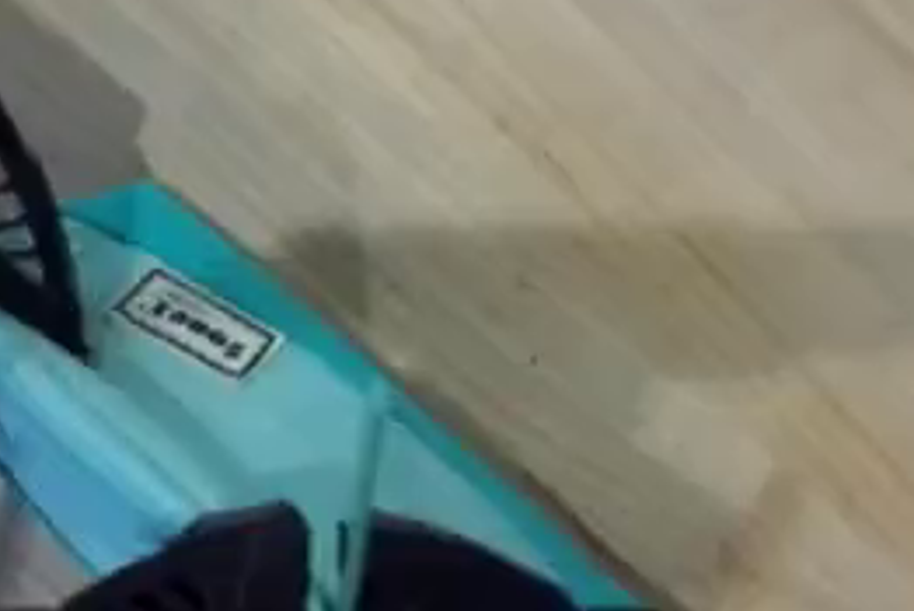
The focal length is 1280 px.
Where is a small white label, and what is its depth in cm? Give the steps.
Location: (172, 308)
Edges: (134, 288), (261, 361)
Size in pixels = √((261 - 134)² + (361 - 288)²) = 146 px
Physical size ≈ 3.1 cm
Depth = focal length · physical size / size in pixels = 1280 · 3.1 / 146 = 27.2 cm
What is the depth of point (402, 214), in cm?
31.8
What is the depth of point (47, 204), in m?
0.24
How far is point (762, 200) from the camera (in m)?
0.32
